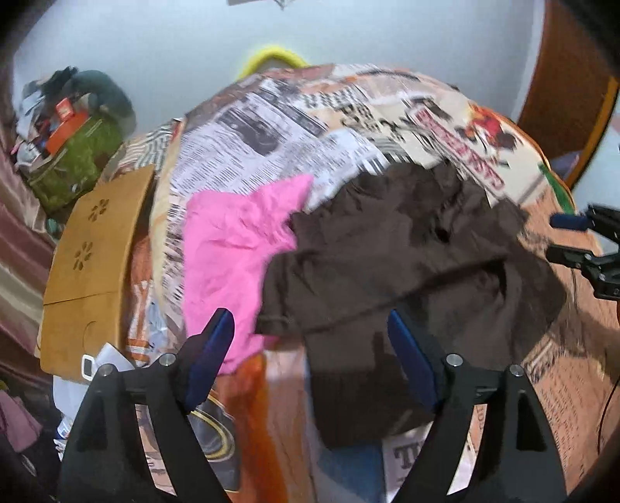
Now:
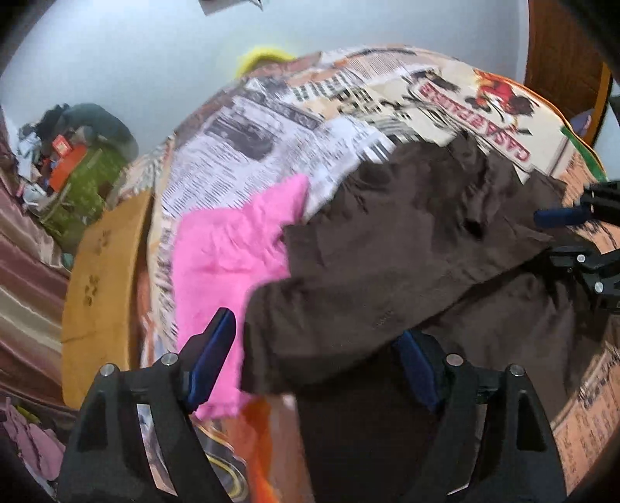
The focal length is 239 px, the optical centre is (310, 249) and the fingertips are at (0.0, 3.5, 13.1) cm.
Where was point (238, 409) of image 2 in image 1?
[236, 365]
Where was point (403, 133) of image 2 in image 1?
[396, 153]
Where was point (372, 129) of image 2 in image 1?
[372, 146]
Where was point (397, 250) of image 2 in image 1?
[383, 241]
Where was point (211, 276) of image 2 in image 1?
[221, 249]
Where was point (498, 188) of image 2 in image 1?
[467, 208]
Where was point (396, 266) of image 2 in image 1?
[382, 252]
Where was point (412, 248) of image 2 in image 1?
[394, 241]
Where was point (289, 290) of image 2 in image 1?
[302, 259]
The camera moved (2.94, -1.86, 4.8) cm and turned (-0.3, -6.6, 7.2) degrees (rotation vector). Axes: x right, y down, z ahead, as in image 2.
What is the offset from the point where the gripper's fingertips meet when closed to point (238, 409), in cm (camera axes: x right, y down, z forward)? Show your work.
Match in image 1: (236, 365)
Lens distortion: too large to triangulate
Depth ≈ 16.9 cm
Right of the camera ≈ -6.4 cm
Down from the camera ≈ 14.2 cm
Offset = (right, down, depth) - fingertips = (-6.4, 14.2, 16.9) - (0.0, 3.5, 13.1) = (-6.4, 10.7, 3.8) cm
Between the fingers? no
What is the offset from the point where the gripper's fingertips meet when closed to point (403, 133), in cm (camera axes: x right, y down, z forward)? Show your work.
Match in image 1: (396, 153)
Lens distortion: too large to triangulate
Depth ≈ 21.8 cm
Right of the camera ≈ 9.8 cm
Down from the camera ≈ -12.3 cm
Offset = (right, down, depth) - fingertips = (9.8, -12.3, 21.8) - (0.0, 3.5, 13.1) = (9.8, -15.8, 8.7) cm
Between the fingers? no
